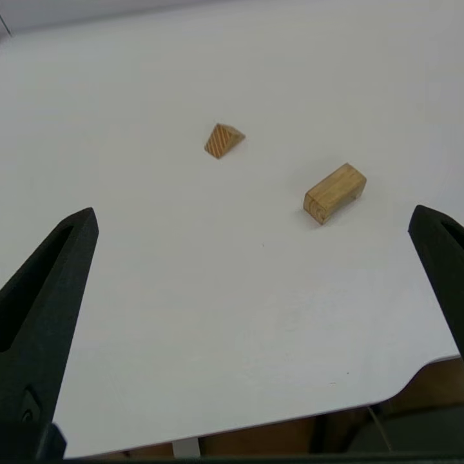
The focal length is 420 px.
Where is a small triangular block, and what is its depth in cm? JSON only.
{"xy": [224, 137], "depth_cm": 47.6}
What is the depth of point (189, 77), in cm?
55.3
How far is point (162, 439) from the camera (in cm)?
34.1
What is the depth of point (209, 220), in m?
0.442
